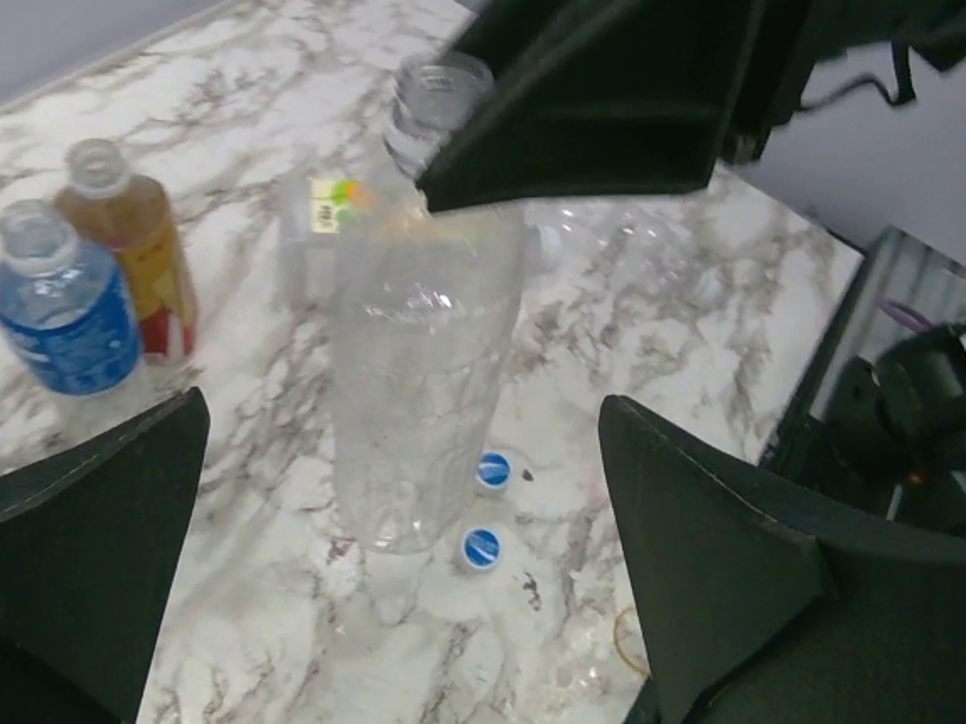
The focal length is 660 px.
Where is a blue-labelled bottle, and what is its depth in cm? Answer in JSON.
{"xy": [58, 286], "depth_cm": 31.3}
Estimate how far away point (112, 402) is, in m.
0.39
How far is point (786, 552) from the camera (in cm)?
7.2
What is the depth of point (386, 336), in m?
0.21
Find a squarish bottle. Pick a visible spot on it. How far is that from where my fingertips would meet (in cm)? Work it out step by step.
Where the fingertips would meet: pixel (402, 411), depth ≈ 14.9 cm
Squarish bottle: pixel (429, 284), depth ≈ 20.2 cm
Ahead = object depth − fingertip depth = 20.2 − 14.9 = 5.3 cm
Right of the fingertips ≈ 0.6 cm
Down from the fingertips ≈ -3.2 cm
Total distance = √(ahead² + right² + down²) = √(5.3² + 0.6² + (-3.2)²) = 6.2 cm
